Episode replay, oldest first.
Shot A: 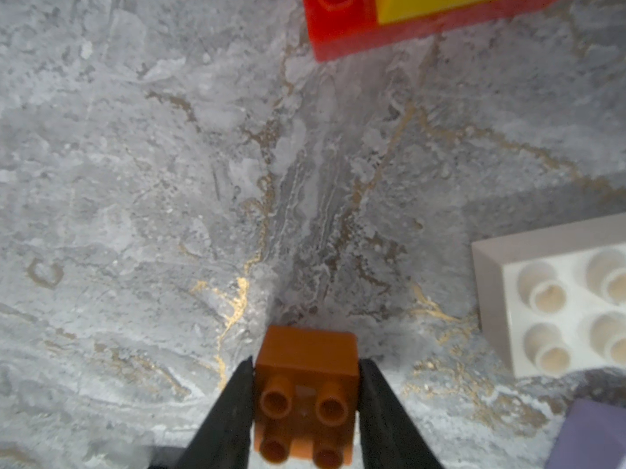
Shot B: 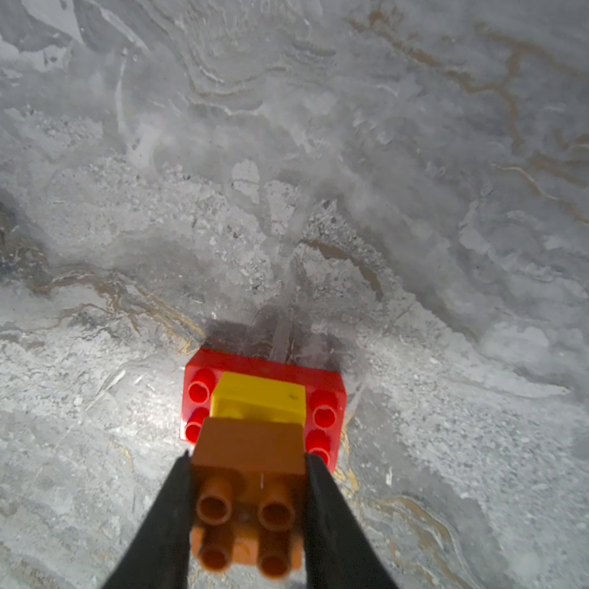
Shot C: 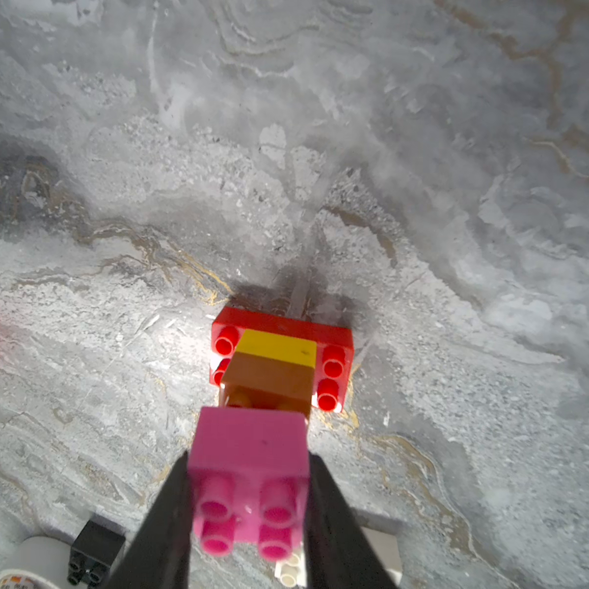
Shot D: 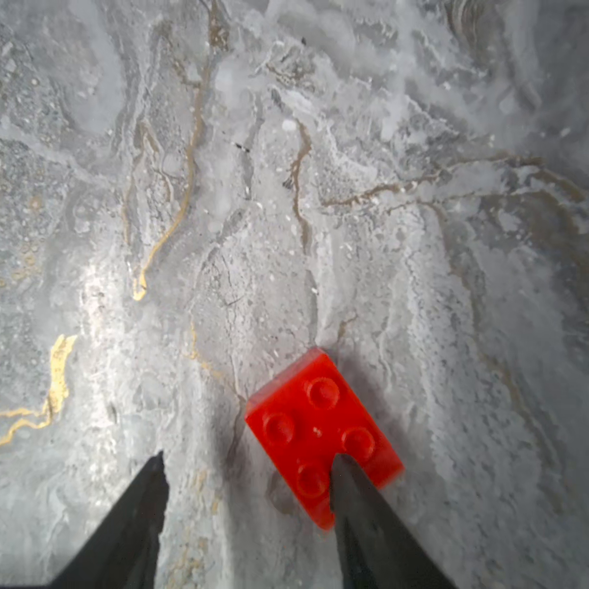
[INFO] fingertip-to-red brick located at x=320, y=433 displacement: Right: 20 millimeters, up: 6 millimeters and forward: 9 millimeters
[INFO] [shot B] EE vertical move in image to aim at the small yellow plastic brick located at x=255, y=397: Up
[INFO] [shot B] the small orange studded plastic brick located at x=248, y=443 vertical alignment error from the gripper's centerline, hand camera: Up: 12 millimeters
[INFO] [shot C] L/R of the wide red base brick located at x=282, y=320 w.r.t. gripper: Right
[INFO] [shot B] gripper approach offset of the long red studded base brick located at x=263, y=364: 49 millimeters
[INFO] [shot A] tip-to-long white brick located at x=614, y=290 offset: Right: 75 millimeters, up: 39 millimeters and back: 5 millimeters
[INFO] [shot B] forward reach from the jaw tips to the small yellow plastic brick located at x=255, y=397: 19 millimeters
